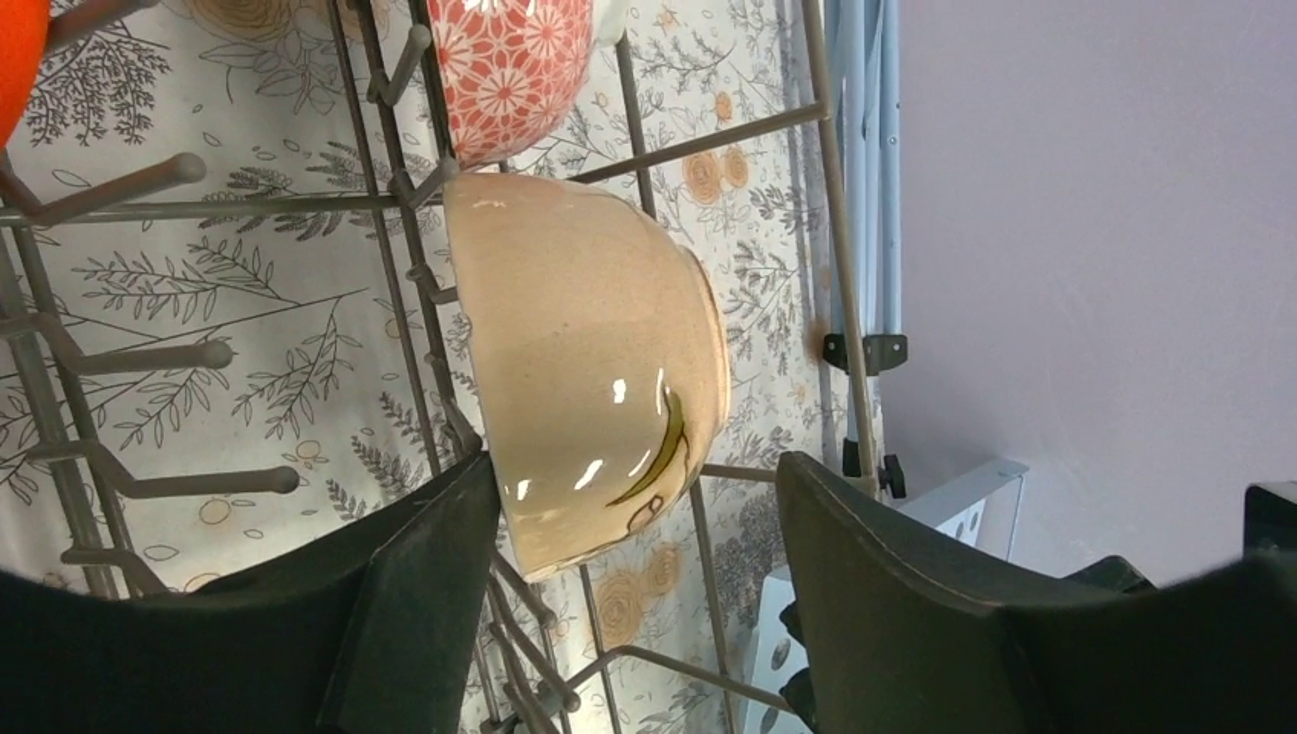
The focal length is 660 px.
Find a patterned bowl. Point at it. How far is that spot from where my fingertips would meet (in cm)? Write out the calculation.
Where the fingertips would meet: pixel (641, 457), depth: about 14.9 cm
Patterned bowl: pixel (597, 343), depth: about 14.5 cm
Ahead = object depth - fingertip depth = 14.5 - 14.9 = -0.4 cm
Right of the fingertips: about -1.0 cm
Down from the fingertips: about -2.5 cm
Straight-line distance = sqrt(ahead^2 + right^2 + down^2) = sqrt((-0.4)^2 + (-1.0)^2 + (-2.5)^2) = 2.7 cm
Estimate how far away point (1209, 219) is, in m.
0.501
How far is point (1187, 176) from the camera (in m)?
0.504
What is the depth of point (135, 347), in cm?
19.5
